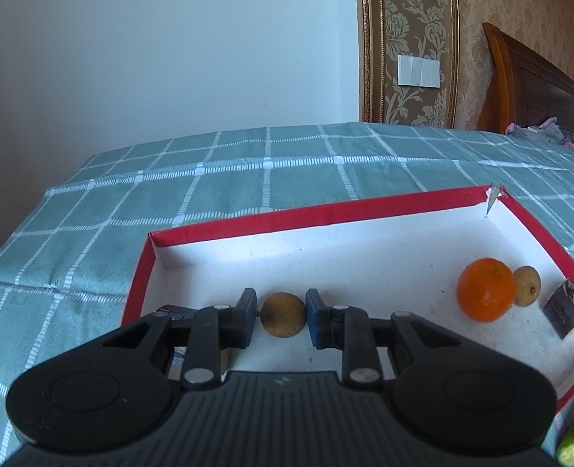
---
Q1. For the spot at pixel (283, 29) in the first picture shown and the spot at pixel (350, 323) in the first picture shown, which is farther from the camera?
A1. The spot at pixel (283, 29) in the first picture shown

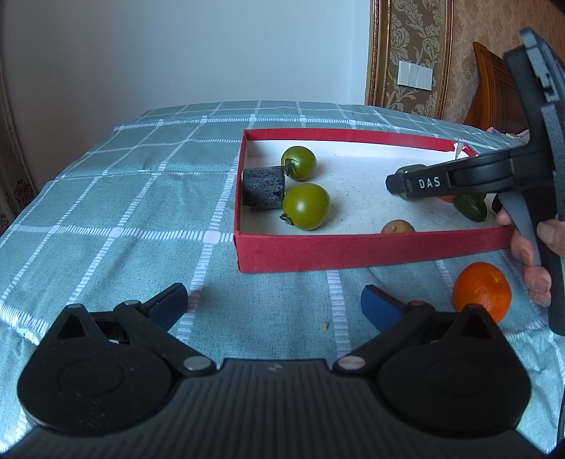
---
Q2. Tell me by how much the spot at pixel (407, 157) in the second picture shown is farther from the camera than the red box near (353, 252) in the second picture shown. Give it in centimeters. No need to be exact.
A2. 16 centimeters

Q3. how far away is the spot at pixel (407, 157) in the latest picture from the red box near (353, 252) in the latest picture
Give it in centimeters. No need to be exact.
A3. 23 centimeters

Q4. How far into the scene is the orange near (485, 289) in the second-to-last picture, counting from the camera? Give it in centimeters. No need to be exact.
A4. 14 centimeters

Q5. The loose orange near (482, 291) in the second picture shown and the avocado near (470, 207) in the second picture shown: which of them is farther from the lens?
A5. The avocado

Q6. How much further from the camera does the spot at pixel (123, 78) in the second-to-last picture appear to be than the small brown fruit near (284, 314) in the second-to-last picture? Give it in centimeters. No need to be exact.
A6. 38 centimeters

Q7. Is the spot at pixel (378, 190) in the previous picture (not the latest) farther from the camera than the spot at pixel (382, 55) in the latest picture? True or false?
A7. False

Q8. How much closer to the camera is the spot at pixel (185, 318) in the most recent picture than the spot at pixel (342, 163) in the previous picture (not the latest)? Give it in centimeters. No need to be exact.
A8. 21 centimeters

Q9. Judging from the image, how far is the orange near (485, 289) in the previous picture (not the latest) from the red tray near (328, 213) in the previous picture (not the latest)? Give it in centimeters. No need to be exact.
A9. 13 centimeters

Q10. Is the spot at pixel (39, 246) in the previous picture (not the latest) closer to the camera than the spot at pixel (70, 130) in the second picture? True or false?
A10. True

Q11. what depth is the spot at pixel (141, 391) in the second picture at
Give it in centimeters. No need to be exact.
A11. 4 centimeters

